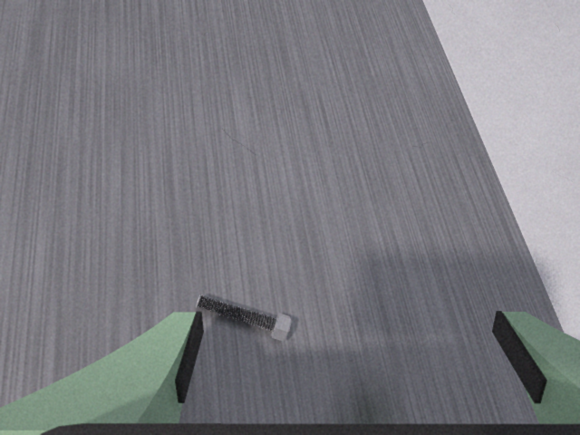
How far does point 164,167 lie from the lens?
0.183m

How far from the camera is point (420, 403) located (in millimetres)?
164

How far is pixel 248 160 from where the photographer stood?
7.66 inches

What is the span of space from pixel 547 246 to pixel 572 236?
0.017 m

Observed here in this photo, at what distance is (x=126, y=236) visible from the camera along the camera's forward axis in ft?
0.545

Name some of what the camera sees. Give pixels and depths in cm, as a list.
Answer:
- bolt (249, 316): 15.8 cm

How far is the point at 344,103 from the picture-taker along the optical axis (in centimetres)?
22.4

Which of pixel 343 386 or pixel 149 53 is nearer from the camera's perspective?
pixel 343 386

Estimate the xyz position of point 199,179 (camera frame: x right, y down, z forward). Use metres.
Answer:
(-0.035, -0.015, 0.184)

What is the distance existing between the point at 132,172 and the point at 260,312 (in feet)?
0.234

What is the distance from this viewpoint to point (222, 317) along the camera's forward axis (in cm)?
16.1

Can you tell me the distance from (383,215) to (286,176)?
0.044m

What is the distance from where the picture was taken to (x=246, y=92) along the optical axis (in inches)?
8.35

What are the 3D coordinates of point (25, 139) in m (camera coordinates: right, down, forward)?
(-0.097, -0.029, 0.174)

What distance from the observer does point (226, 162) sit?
191mm

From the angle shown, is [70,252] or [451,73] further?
[451,73]

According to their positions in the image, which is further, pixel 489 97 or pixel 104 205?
pixel 489 97

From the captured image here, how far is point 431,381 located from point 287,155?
10.4cm
